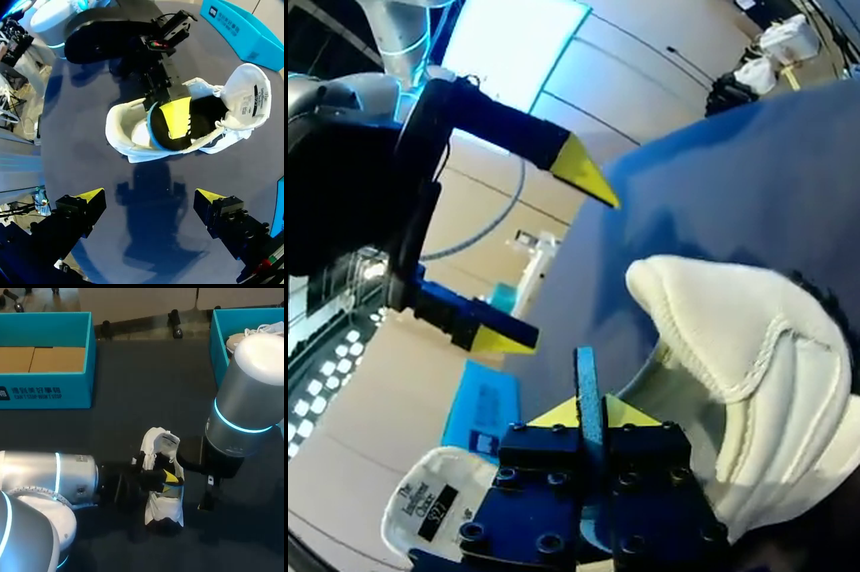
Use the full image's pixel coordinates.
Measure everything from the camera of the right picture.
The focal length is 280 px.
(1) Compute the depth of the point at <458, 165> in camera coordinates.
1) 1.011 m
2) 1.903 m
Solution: 2) 1.903 m
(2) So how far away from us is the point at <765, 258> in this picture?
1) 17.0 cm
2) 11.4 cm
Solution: 1) 17.0 cm
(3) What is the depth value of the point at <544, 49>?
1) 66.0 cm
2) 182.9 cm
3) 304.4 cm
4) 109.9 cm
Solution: 4) 109.9 cm
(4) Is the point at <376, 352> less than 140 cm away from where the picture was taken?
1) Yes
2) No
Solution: 2) No
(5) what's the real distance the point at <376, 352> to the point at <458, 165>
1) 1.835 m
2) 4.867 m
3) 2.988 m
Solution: 1) 1.835 m
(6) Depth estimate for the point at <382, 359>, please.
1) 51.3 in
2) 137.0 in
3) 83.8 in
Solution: 3) 83.8 in
